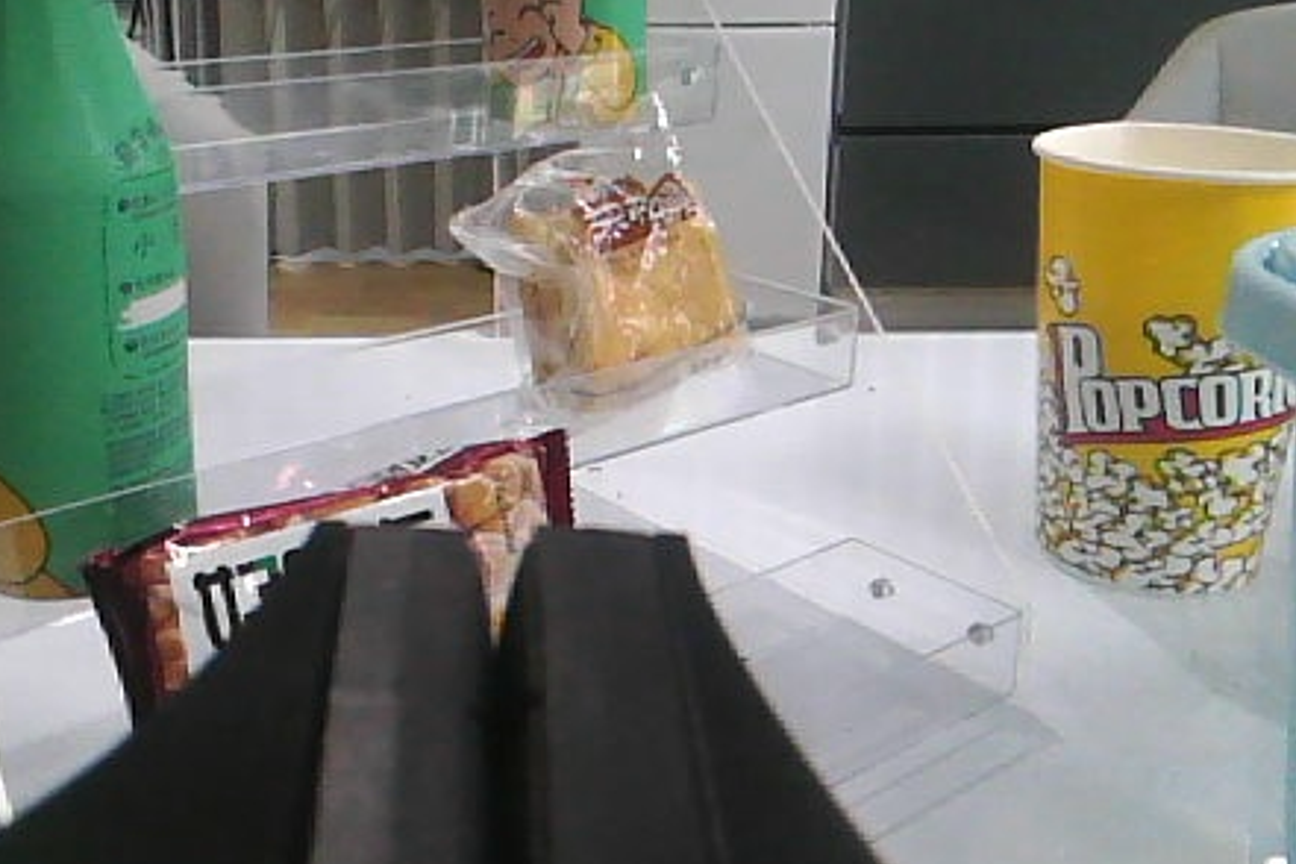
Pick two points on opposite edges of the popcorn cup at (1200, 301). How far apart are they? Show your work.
Real size ≈ 19.3 cm
Edges: (1200, 127), (1200, 592)
Size in pixels = 592 - 127 = 465 px
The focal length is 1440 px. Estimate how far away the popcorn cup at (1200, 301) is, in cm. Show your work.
Distance from the camera = focal length · real size / size in pixels = 1440 · 19.3 / 465 = 59.8 cm
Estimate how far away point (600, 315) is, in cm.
48.6
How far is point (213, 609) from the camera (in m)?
0.351
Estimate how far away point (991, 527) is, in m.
0.654
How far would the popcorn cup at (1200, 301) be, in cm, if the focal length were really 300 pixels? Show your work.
Distance from the camera = focal length · real size / size in pixels = 300 · 19.3 / 465 = 12.5 cm
